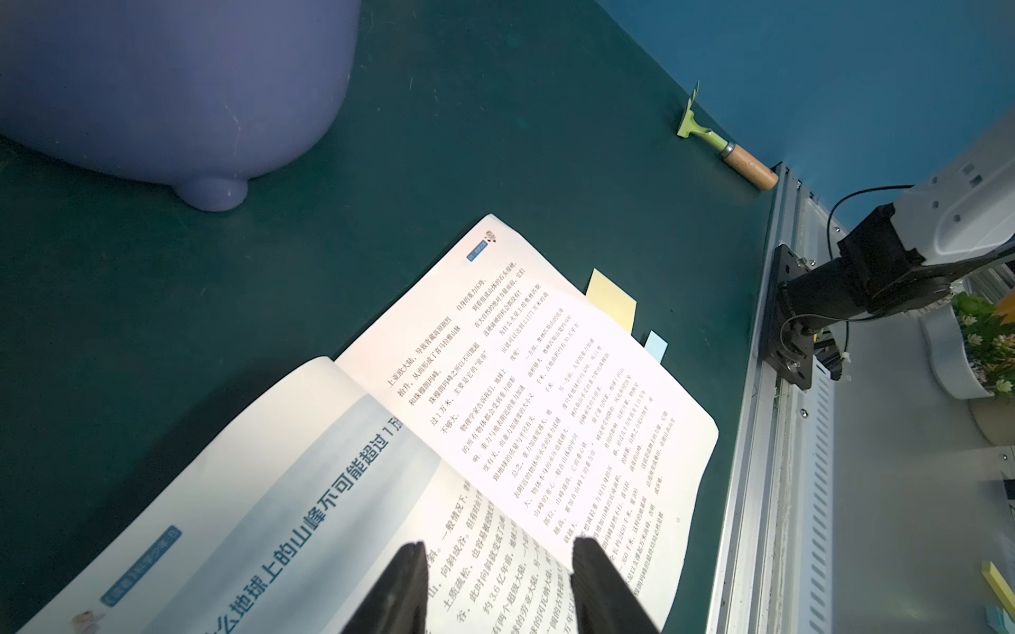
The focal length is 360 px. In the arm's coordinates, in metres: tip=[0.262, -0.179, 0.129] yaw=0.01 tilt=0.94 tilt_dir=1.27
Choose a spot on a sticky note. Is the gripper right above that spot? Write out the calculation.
Sticky note: pixel (615, 302)
Spot straight below the gripper: (433, 512)
Gap right in the picture ≈ 0.151 m
Gap up in the picture ≈ 0.147 m
Picture right, in the arm's axes = (cos(yaw), sin(yaw)) = (cos(0.01), sin(0.01)) = (1.000, 0.010)
Picture up, in the arm's axes = (-sin(yaw), cos(yaw)) = (-0.010, 1.000)
Move = gap right * picture right + gap up * picture up = 0.151 * (1.000, 0.010) + 0.147 * (-0.010, 1.000) = (0.150, 0.149) m
Target = tip + move = (0.262, -0.179) + (0.150, 0.149) = (0.412, -0.030) m
Length of the move = sqrt(0.150^2 + 0.149^2) = 0.211 m
Lined up (within 0.02 m)? 0.211 >= 0.02, so no
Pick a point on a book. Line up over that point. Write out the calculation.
Book: pixel (495, 430)
Spot straight below the gripper: (433, 512)
Gap right in the picture ≈ 0.040 m
Gap up in the picture ≈ 0.041 m
Picture right, in the arm's axes = (cos(yaw), sin(yaw)) = (cos(0.01), sin(0.01)) = (1.000, 0.010)
Picture up, in the arm's axes = (-sin(yaw), cos(yaw)) = (-0.010, 1.000)
Move = gap right * picture right + gap up * picture up = 0.040 * (1.000, 0.010) + 0.041 * (-0.010, 1.000) = (0.040, 0.041) m
Target = tip + move = (0.262, -0.179) + (0.040, 0.041) = (0.302, -0.138) m
Length of the move = sqrt(0.040^2 + 0.041^2) = 0.057 m
Lined up before the move (within 0.02 m)? 0.057 >= 0.02, so no
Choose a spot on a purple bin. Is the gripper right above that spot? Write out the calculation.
Purple bin: pixel (181, 93)
Spot straight below the gripper: (433, 512)
Gap right in the picture ≈ -0.122 m
Gap up in the picture ≈ 0.142 m
Picture right, in the arm's axes = (cos(yaw), sin(yaw)) = (cos(0.01), sin(0.01)) = (1.000, 0.010)
Picture up, in the arm's axes = (-sin(yaw), cos(yaw)) = (-0.010, 1.000)
Move = gap right * picture right + gap up * picture up = -0.122 * (1.000, 0.010) + 0.142 * (-0.010, 1.000) = (-0.123, 0.141) m
Target = tip + move = (0.262, -0.179) + (-0.123, 0.141) = (0.139, -0.038) m
Length of the move = sqrt((-0.123)^2 + 0.141^2) = 0.187 m
Lined up (within 0.02 m)? 0.187 >= 0.02, so no
